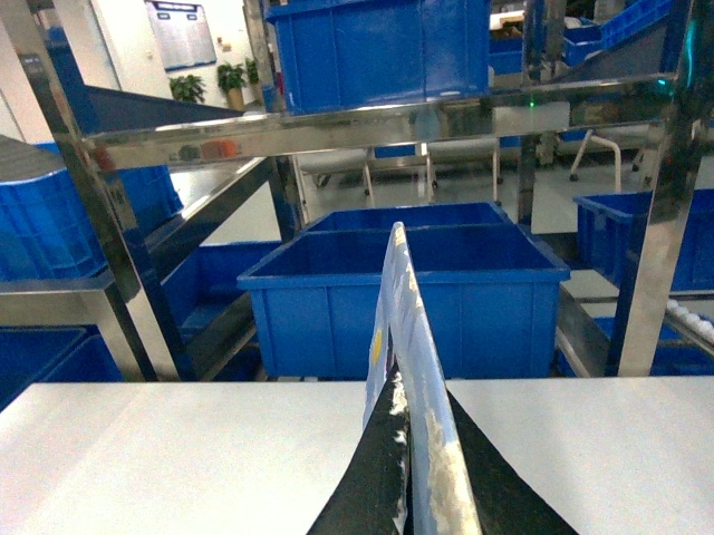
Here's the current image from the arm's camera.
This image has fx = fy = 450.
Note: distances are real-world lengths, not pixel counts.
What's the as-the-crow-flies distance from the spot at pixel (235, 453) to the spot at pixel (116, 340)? 278 millimeters
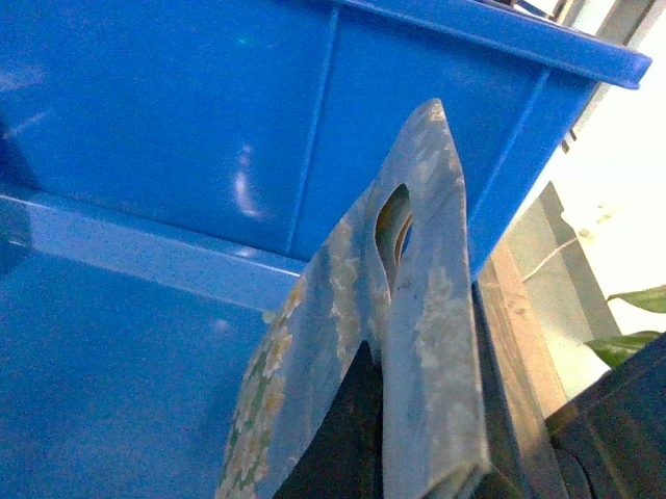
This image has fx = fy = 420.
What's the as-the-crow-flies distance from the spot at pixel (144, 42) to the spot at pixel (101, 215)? 112 millimeters
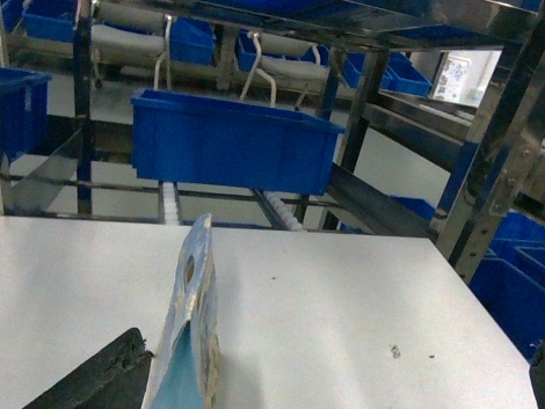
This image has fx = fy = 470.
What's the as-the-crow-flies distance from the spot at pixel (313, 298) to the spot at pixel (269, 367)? 131 millimeters
